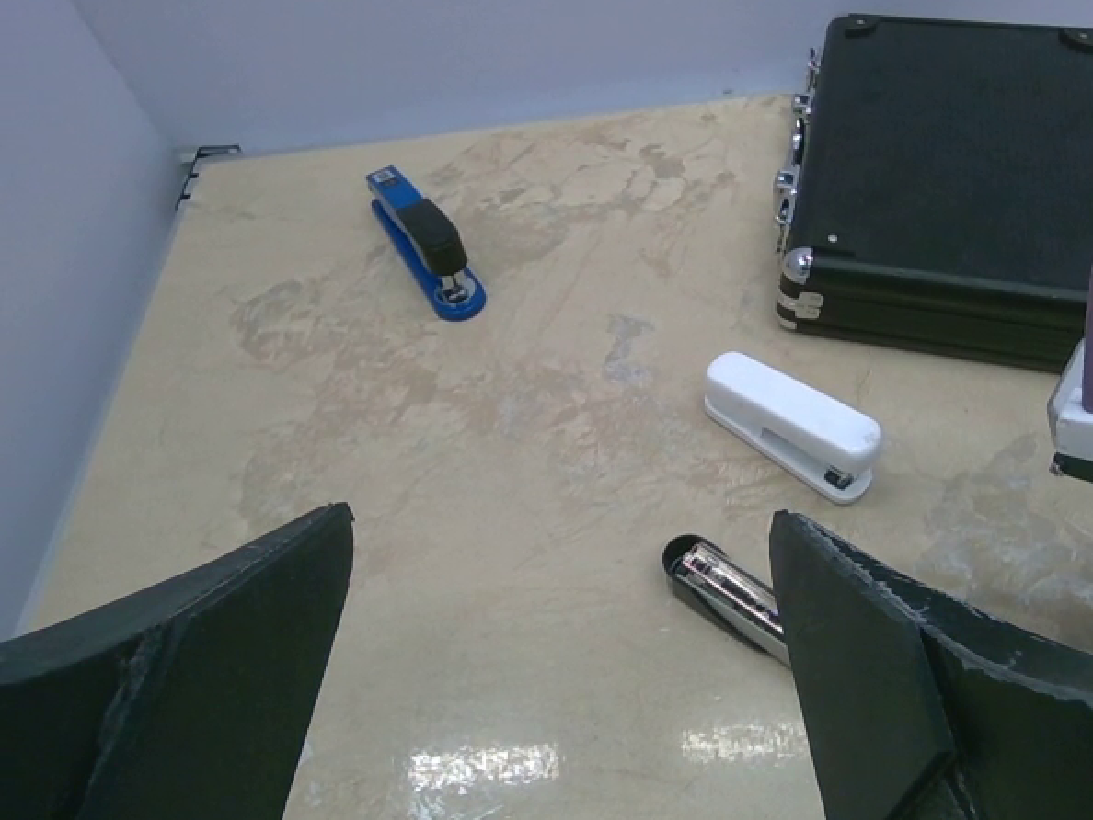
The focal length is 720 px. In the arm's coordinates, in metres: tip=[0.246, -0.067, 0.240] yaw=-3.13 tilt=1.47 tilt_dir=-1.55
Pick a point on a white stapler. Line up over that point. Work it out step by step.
White stapler: pixel (823, 440)
Going straight down, the gripper lands at: (629, 745)
Error right in the image ≈ 0.106 m
Error up in the image ≈ 0.133 m
Image right, in the arm's axes = (cos(yaw), sin(yaw)) = (cos(-3.13), sin(-3.13)) = (-1.000, -0.012)
Image up, in the arm's axes = (-sin(yaw), cos(yaw)) = (0.012, -1.000)
Move = error right * image right + error up * image up = 0.106 * (-1.000, -0.012) + 0.133 * (0.012, -1.000) = (-0.104, -0.134) m
Goal = tip + move = (0.246, -0.067) + (-0.104, -0.134) = (0.142, -0.201) m
Length of the move = sqrt((-0.104)^2 + (-0.134)^2) = 0.170 m
Lined up before moving (within 0.02 m)? 0.170 >= 0.02, so no
